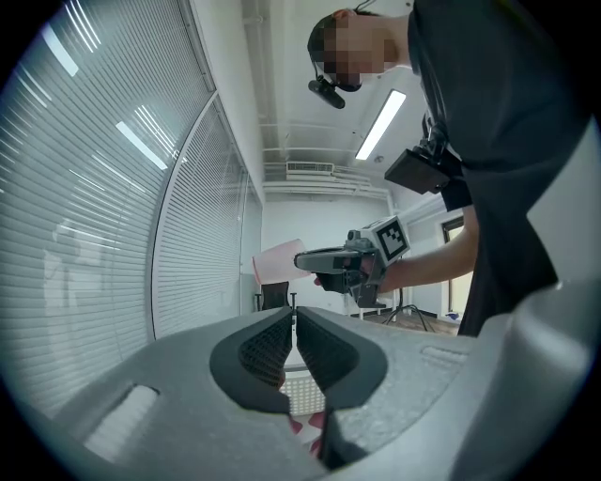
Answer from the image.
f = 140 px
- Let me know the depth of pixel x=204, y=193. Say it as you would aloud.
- Three feet.
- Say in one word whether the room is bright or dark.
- Bright
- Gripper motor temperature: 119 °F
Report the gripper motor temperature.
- 119 °F
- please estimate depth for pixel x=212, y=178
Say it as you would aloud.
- Three feet.
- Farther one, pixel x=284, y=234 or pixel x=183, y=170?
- Pixel x=284, y=234.
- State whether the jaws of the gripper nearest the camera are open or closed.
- The jaws look closed or nearly closed, with their tips close together.
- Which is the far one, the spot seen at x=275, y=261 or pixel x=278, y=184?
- Pixel x=278, y=184.
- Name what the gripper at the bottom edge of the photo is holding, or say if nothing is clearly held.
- Nothing clearly held
